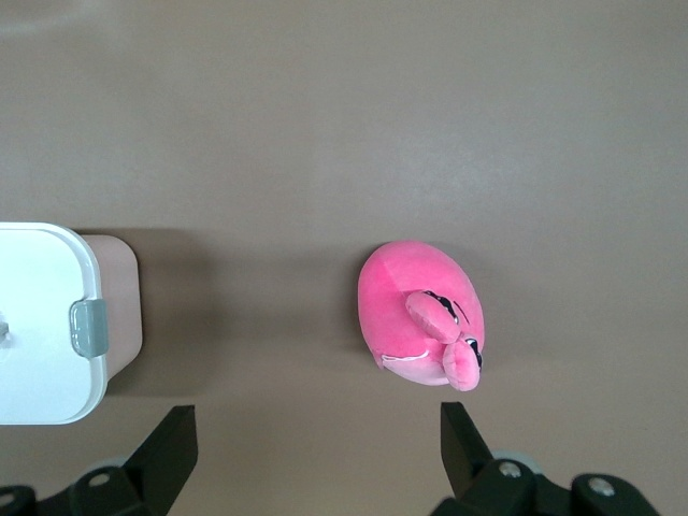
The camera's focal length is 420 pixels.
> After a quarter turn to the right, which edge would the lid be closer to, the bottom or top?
top
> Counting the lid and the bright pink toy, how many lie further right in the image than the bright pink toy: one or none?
none
